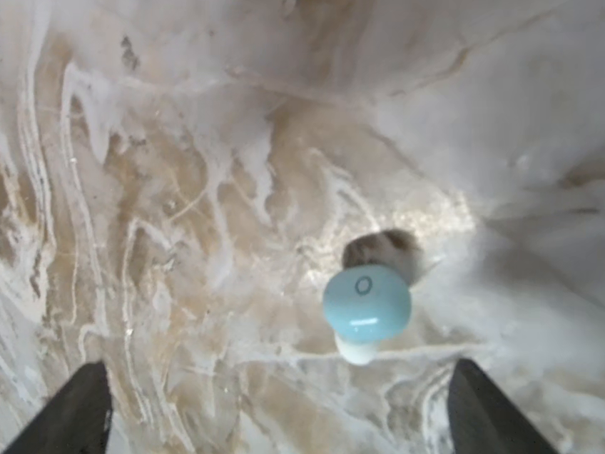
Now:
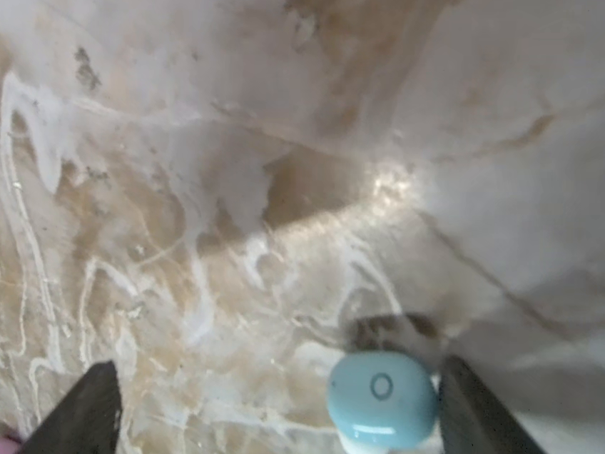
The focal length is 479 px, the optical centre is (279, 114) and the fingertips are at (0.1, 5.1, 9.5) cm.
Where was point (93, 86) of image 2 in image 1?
[134, 67]
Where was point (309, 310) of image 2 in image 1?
[308, 240]
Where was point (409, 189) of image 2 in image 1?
[375, 121]
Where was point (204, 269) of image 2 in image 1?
[224, 215]
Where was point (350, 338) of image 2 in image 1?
[342, 260]
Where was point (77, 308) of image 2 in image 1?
[120, 268]
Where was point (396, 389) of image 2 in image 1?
[374, 285]
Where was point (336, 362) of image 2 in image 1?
[330, 278]
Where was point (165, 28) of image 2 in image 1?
[188, 13]
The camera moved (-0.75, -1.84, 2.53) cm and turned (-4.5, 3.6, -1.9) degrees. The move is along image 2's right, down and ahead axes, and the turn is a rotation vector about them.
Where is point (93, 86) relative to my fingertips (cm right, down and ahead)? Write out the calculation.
Match in image 1: (134, 67)
Lens distortion: small
With the camera's turn undone = (134, 67) rotated by (4.5, -3.6, 1.9) degrees = (101, 22)
Disparity in y = 22 − 86 = -64 px
Pixels from centre = 22 − 114 = -92 px
Depth = (focal length × move down − pixels from centre × move ahead) ÷ disparity = (479 × (-1.84) − (-92) × 2.53) ÷ (-64) = (-881.36 − (-232.76)) ÷ (-64) = -648.6 ÷ (-64) = 10.1 cm
Right of the camera = (x − centre x) × depth ÷ focal length = (93 − 279) × 10.1 ÷ 479 = -3.9 cm
Down from the camera = (y − centre y) × depth ÷ focal length = (86 − 114) × 10.1 ÷ 479 = -0.6 cm
From the fingertips = (right, down, depth) − fingertips = (-3.9, -0.6, 10.1) − (0.1, 5.1, 9.5) = (-4.0, -5.7, 0.6) cm
Is that point where the fingertips would close? no
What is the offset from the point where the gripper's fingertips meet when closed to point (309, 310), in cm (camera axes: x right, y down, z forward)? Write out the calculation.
Match in image 1: (308, 240)
Lens distortion: small
With the camera's turn undone = (308, 240) rotated by (4.5, -3.6, 1.9) degrees = (274, 201)
Disparity in y = 201 − 310 = -109 px
Pixels from centre = 201 − 114 = 87 px
Depth = (focal length × move down − pixels from centre × move ahead) ÷ disparity = (479 × (-1.84) − 87 × 2.53) ÷ (-109) = (-881.36 − 220.11) ÷ (-109) = -1101.47 ÷ (-109) = 10.1 cm
Right of the camera ≈ 0.6 cm
Down from the camera ≈ 3.8 cm
From the fingertips = (right, down, depth) − fingertips = (0.6, 3.8, 10.1) − (0.1, 5.1, 9.5) = (0.5, -1.3, 0.6) cm
Is that point where the fingertips would close? maybe
